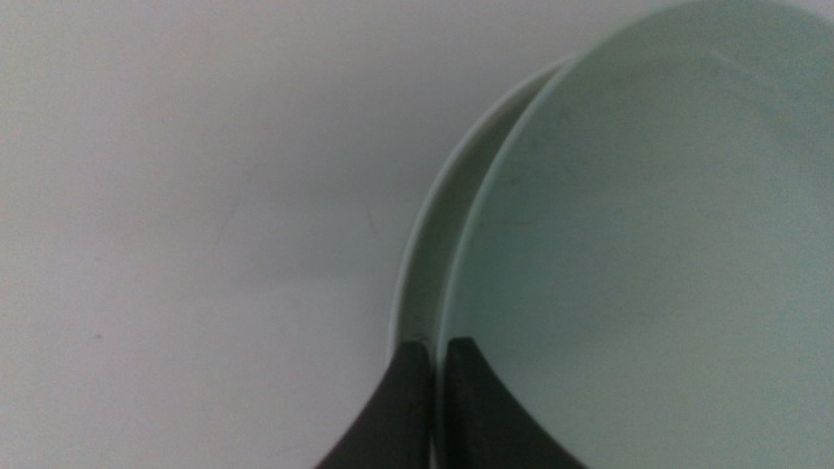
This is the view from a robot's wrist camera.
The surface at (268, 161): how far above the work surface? 0.0 cm
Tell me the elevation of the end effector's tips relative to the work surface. 4.1 cm
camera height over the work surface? 15.6 cm
